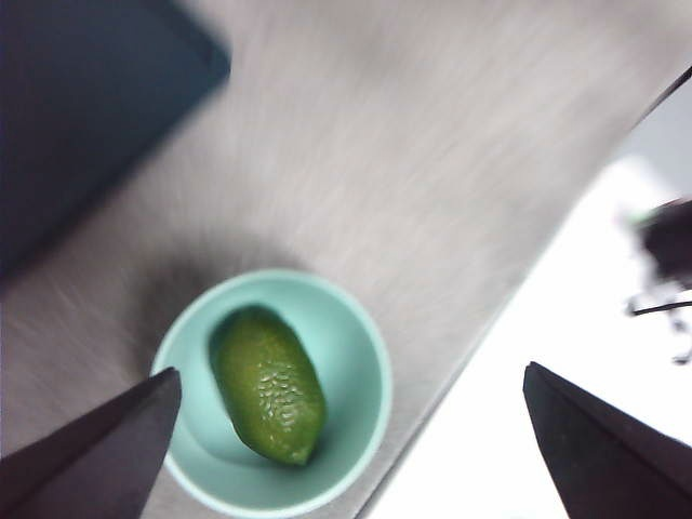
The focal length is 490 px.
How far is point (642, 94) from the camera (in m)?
0.422
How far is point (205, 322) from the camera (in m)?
0.265
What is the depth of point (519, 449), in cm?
33.3
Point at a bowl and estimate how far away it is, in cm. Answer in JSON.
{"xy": [357, 358], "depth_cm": 27.7}
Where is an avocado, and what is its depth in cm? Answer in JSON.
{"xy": [268, 383], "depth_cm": 25.5}
